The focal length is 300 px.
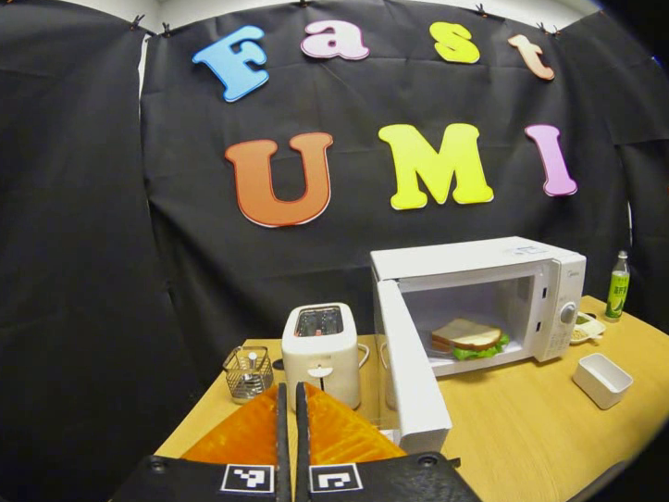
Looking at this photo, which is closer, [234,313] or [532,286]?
[532,286]

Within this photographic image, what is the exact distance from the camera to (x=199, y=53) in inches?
28.09

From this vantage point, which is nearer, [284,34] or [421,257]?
[421,257]

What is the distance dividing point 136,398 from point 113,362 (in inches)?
5.86

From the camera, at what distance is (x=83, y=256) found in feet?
1.709

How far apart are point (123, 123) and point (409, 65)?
3.040 ft

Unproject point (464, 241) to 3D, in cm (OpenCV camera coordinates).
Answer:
(40.7, -3.6, 85.5)

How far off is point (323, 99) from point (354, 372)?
0.829 meters

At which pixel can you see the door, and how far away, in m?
(412, 366), 0.208 m

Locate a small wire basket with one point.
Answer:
(248, 372)

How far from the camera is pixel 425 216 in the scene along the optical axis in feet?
2.783

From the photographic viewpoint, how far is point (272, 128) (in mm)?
790

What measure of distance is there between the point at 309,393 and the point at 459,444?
375 millimetres

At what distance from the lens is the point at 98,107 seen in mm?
524

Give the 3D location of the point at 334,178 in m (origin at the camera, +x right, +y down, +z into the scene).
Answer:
(0.004, -0.234, 0.819)

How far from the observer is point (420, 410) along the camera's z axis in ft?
0.501

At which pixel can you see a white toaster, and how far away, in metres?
(321, 352), 0.406 metres

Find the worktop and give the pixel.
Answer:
[539, 449]

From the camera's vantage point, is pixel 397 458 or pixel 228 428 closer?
pixel 397 458

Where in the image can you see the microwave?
(493, 278)

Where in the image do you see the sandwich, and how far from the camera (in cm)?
(467,337), 50.2 cm

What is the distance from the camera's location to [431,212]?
0.848 m

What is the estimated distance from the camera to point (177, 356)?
2.467 feet
